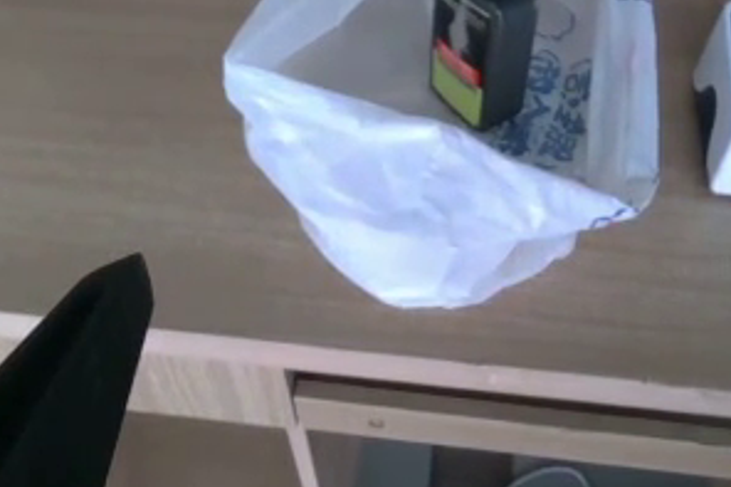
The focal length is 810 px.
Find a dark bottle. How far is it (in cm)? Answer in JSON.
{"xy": [485, 8], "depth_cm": 44.6}
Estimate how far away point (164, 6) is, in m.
0.586
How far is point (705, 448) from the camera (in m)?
0.505
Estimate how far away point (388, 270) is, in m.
0.389
